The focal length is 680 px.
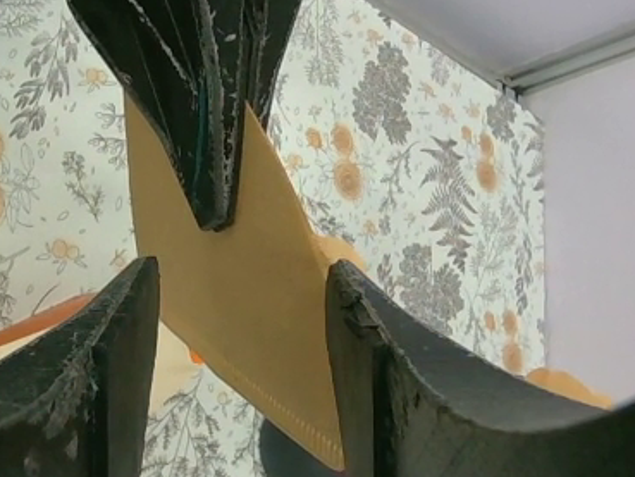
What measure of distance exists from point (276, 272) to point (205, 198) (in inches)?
1.03

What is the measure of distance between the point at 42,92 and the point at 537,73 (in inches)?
27.65

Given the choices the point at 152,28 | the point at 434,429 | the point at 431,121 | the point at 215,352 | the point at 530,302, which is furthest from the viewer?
the point at 530,302

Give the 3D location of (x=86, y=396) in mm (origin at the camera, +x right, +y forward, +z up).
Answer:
(-28, 79, -19)

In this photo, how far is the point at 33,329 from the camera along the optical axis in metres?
0.42

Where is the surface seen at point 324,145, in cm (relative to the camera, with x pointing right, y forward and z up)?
(0.6, 65.5, 9.1)

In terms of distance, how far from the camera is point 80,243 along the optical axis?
471 mm

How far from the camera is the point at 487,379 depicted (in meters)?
0.09

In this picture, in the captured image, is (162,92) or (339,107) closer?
(162,92)

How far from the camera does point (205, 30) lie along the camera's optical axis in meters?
0.15

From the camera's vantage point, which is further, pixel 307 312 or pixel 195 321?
pixel 195 321

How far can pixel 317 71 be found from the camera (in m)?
0.67

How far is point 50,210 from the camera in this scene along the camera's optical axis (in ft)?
1.51

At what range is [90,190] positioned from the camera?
48.2 cm

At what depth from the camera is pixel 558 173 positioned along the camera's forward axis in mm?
909

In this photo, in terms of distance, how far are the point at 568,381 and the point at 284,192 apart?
0.33 metres

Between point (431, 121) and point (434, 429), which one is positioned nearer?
point (434, 429)

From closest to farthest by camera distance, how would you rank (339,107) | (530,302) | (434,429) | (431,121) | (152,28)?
(434,429)
(152,28)
(339,107)
(431,121)
(530,302)

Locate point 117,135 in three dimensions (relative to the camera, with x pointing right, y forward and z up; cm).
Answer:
(-15.4, 50.4, 8.0)

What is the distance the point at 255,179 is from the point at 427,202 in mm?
593

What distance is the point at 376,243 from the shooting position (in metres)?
0.68

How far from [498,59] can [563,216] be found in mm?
229
